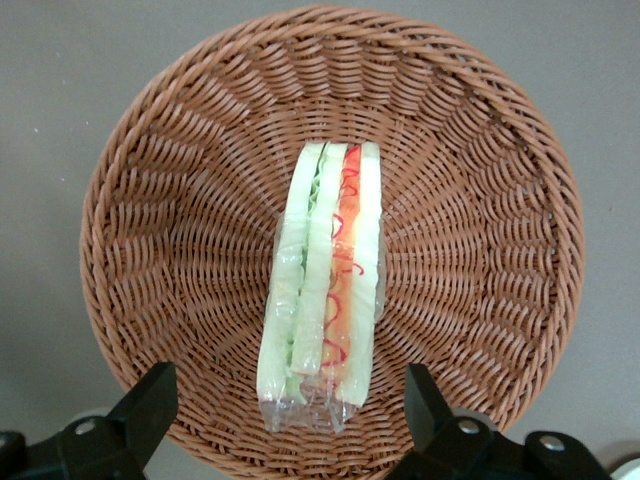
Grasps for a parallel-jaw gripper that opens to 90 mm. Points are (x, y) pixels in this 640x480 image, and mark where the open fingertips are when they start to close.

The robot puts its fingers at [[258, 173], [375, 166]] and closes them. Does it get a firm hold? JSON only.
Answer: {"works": false, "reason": "off_balance"}

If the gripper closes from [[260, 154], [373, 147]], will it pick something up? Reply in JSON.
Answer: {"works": false, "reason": "finger_hits_object"}

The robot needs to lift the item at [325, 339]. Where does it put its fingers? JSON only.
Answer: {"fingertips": [[244, 305], [392, 345]]}

